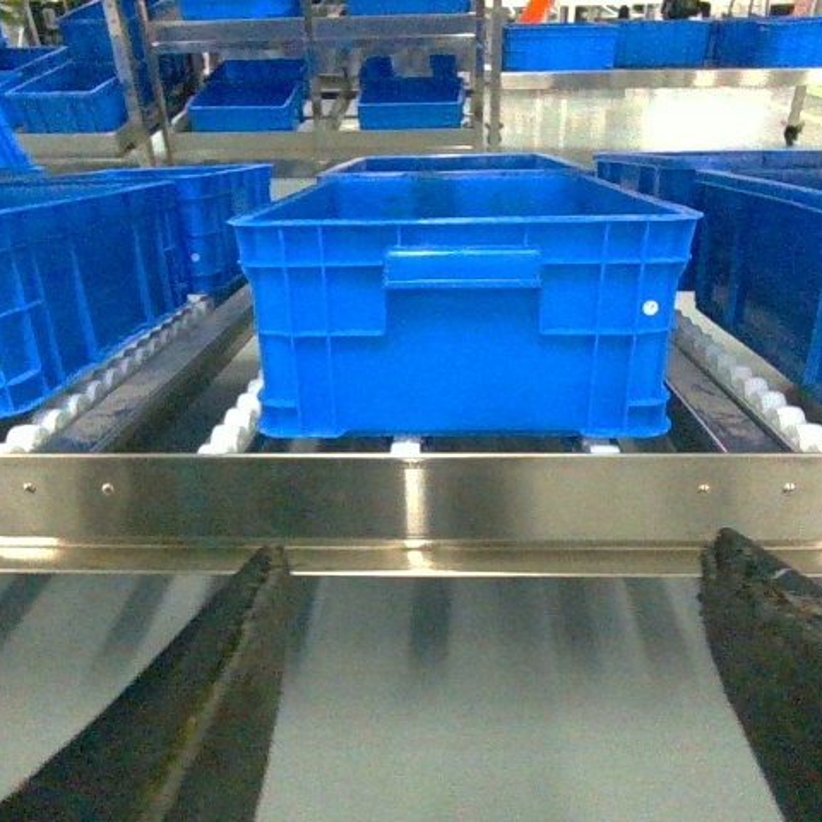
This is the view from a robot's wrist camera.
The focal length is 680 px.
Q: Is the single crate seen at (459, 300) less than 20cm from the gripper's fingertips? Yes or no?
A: No
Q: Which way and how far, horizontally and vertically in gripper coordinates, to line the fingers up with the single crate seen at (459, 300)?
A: Right 1.3cm; down 8.8cm
